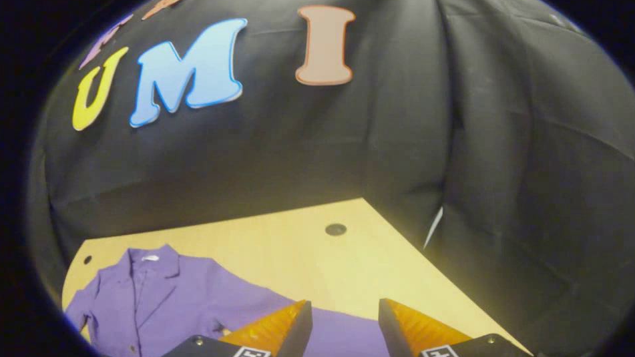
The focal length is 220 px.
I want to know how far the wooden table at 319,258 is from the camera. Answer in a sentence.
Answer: The wooden table at 319,258 has a depth from the camera of 0.444 metres.
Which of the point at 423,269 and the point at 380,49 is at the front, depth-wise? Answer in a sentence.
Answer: Of the point at 423,269 and the point at 380,49, the one in front from the camera's view is the point at 423,269.
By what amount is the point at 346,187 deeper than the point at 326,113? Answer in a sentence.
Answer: Relative to the camera, the point at 346,187 is deeper than the point at 326,113 by 0.111 metres.
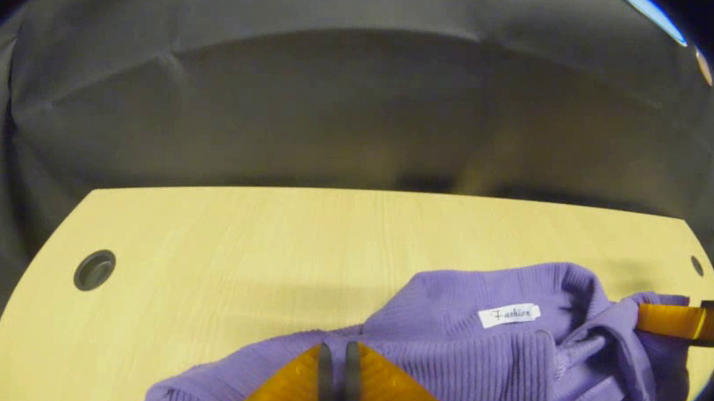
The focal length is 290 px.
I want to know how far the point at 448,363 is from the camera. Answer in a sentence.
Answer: The point at 448,363 has a depth from the camera of 0.115 metres.
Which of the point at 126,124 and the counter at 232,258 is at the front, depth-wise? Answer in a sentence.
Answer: Of the point at 126,124 and the counter at 232,258, the one in front from the camera's view is the counter at 232,258.
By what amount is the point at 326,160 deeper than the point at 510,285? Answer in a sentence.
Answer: Relative to the camera, the point at 326,160 is deeper than the point at 510,285 by 0.115 metres.
